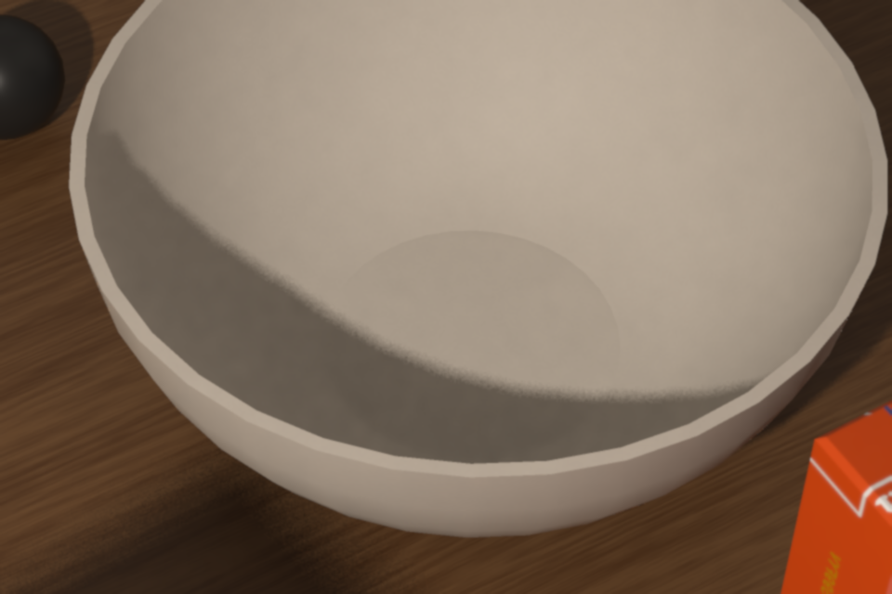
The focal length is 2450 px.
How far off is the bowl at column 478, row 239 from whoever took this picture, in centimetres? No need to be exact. 56 cm
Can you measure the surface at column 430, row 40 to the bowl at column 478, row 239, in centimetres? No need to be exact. 5 cm
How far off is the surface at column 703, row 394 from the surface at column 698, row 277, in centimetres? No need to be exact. 3 cm
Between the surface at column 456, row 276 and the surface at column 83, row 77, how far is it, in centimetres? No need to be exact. 11 cm
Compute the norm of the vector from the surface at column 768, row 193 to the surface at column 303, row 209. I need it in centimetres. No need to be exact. 10 cm
